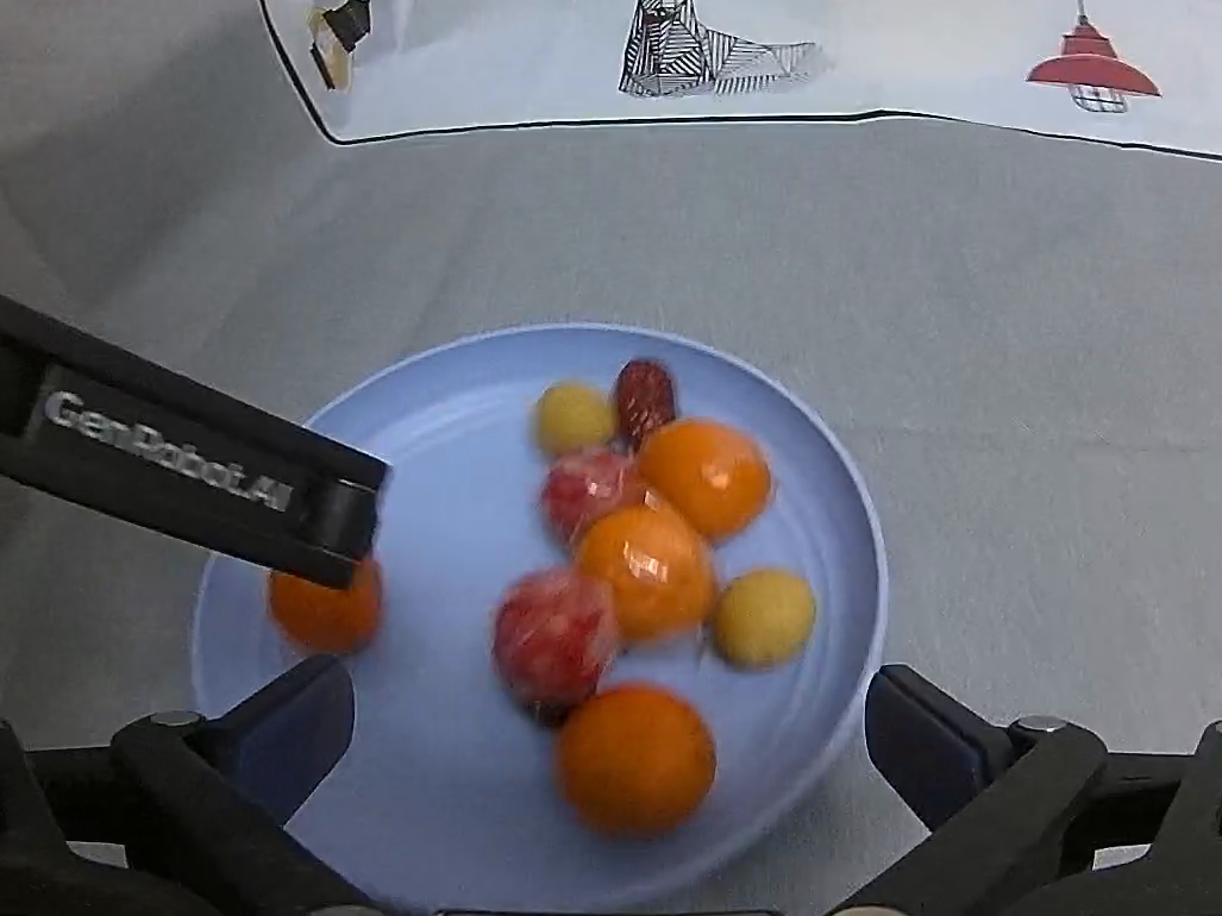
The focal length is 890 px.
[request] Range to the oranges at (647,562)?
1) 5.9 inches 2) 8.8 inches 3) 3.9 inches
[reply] 2)
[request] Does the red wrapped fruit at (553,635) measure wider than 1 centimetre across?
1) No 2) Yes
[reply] 2)
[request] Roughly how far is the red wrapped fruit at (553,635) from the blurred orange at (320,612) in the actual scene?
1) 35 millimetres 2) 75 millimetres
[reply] 2)
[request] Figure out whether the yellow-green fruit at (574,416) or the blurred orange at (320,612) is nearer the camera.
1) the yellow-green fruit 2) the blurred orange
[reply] 2)
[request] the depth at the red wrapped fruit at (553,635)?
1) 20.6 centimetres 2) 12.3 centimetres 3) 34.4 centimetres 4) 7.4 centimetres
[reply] 1)
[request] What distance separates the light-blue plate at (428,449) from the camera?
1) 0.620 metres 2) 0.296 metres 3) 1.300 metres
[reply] 2)
